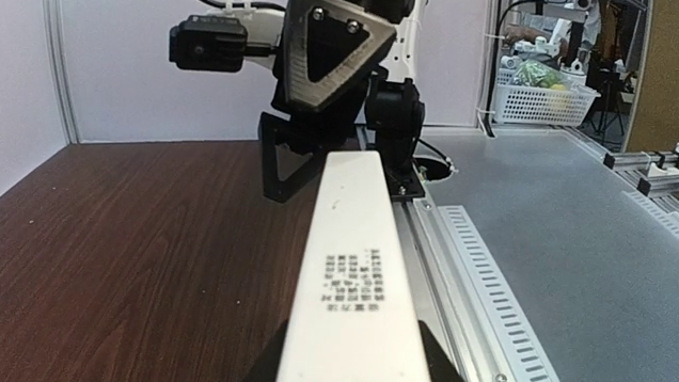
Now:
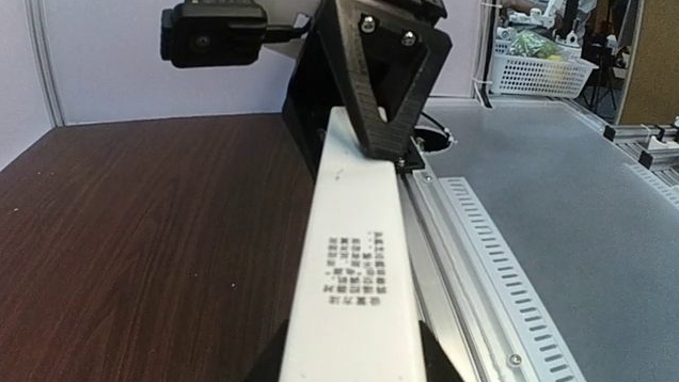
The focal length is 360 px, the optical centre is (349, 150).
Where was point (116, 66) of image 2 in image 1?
[131, 88]
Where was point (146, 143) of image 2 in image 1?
[159, 164]
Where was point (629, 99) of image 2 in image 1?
[636, 125]
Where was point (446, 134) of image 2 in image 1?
[448, 164]
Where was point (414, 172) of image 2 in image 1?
[415, 200]
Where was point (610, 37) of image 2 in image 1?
[618, 62]
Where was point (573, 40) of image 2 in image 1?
[578, 67]
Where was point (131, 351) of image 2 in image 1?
[140, 359]
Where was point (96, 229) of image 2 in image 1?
[109, 245]
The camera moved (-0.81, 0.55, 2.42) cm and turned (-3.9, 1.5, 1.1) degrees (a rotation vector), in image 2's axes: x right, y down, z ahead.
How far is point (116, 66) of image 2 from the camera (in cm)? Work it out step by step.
Same point in image 1: (131, 88)
Lens distortion: too large to triangulate
Depth by eye ≈ 67.3 cm
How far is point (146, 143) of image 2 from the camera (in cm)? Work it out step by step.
Same point in image 1: (159, 164)
Lens distortion: too large to triangulate
Depth by eye ≈ 57.5 cm
